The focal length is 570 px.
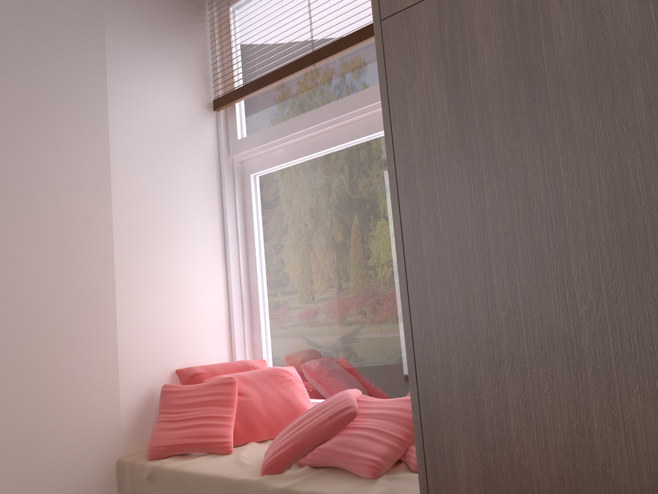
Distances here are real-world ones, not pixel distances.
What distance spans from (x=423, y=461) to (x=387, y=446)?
0.33 metres

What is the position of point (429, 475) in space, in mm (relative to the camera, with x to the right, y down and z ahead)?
(246, 559, 1395)

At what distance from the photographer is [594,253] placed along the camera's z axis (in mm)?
1168

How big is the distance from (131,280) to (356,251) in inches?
38.5

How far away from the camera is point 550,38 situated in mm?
1241

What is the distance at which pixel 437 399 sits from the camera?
1.39m

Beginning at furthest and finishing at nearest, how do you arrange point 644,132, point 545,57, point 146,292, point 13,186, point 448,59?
point 146,292 → point 13,186 → point 448,59 → point 545,57 → point 644,132

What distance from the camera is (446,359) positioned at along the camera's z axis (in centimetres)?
138

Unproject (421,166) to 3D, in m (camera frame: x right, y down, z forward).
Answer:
(0.23, -0.20, 1.44)

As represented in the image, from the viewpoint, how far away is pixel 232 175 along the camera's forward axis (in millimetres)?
2927

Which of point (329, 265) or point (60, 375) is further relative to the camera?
point (329, 265)

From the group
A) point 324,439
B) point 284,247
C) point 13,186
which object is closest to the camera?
point 324,439

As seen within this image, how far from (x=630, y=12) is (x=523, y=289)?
1.97 ft

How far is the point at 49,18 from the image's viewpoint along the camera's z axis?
238 cm

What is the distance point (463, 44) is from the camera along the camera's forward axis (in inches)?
54.2

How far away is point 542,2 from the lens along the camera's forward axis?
1.26 m

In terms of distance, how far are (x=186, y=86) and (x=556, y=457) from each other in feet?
7.74

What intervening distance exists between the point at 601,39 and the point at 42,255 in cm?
205

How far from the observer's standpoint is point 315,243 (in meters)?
2.63

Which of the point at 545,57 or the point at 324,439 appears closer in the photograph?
the point at 545,57

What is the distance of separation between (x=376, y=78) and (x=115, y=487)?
196cm

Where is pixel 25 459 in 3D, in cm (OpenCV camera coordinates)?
(-112, 78, 210)

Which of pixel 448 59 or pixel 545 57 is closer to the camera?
pixel 545 57
